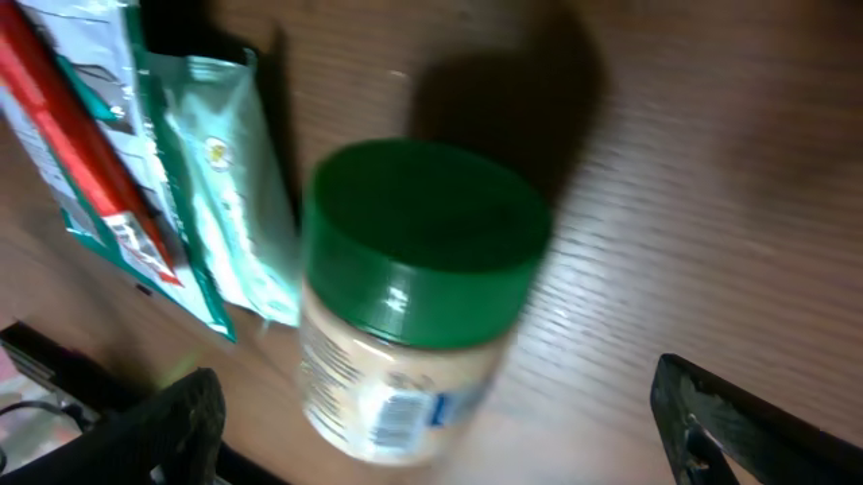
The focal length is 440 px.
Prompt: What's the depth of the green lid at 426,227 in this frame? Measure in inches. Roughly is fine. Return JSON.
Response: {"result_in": 4}

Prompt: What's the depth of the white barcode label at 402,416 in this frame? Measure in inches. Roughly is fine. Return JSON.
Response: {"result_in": 5}

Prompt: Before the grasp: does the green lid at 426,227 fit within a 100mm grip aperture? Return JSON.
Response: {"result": true}

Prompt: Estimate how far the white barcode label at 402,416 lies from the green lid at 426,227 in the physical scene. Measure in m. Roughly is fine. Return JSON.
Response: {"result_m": 0.05}

